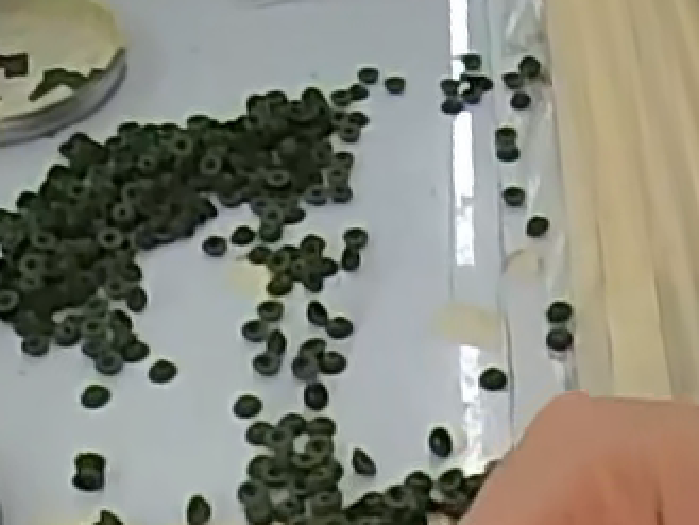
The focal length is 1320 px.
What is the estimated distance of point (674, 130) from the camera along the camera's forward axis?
1.320 ft

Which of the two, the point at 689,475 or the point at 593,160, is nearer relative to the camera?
the point at 689,475

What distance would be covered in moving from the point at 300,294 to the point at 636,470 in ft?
0.662

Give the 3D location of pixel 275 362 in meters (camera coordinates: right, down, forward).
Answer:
(-0.019, 0.026, 0.353)

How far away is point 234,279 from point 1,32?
0.161 meters

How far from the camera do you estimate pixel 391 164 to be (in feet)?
1.364

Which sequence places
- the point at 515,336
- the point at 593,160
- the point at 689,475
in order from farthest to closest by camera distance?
the point at 593,160 > the point at 515,336 > the point at 689,475

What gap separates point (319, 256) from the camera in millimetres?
381

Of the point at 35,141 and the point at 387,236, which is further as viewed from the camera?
the point at 35,141

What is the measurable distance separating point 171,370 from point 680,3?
235mm

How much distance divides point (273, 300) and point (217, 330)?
17 millimetres

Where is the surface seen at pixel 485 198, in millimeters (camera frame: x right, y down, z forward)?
(42, -20, 402)

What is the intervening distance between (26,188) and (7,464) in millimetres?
109

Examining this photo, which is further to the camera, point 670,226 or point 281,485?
point 670,226

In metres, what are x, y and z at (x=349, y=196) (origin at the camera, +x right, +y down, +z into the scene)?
(0.000, -0.020, 0.404)

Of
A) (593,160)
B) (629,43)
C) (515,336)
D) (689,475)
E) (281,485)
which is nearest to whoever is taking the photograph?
(689,475)

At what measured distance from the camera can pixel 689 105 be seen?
415 mm

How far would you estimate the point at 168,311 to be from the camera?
37.4cm

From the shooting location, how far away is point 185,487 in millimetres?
328

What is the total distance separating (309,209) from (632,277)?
0.100 meters

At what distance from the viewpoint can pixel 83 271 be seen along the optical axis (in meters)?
0.381

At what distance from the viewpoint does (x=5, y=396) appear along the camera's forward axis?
1.165ft

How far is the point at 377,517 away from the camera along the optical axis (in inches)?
12.27
